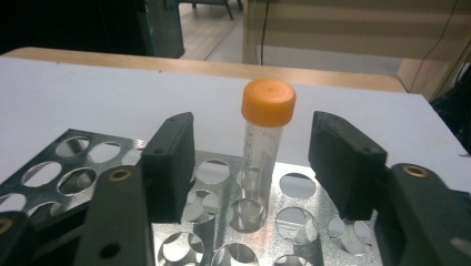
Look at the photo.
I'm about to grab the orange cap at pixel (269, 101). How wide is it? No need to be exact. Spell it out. Two centimetres.
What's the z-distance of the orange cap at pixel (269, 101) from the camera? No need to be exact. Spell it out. Nine centimetres.
